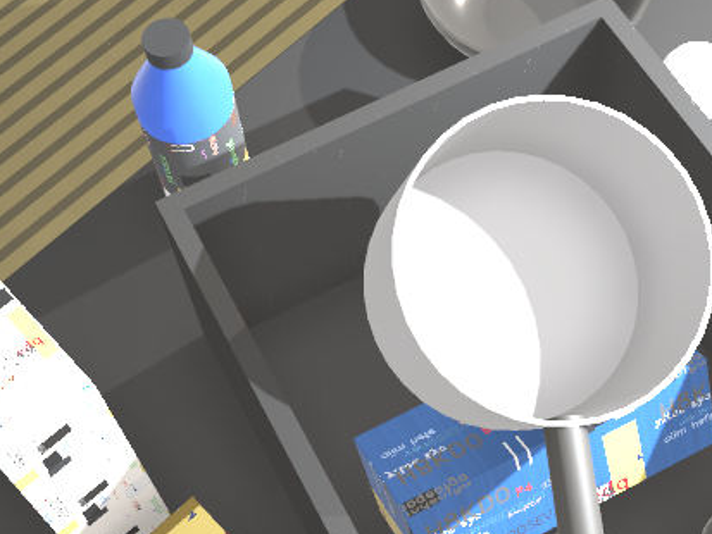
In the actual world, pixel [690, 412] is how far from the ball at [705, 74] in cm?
Around 26.0 cm
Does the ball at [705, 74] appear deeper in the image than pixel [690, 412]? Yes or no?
Yes
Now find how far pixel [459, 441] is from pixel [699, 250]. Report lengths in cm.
Around 17.5 cm
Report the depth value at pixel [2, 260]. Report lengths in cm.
Around 178.7 cm
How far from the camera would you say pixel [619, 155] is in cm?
Around 70.5 cm
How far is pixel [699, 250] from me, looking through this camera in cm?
Around 67.6 cm
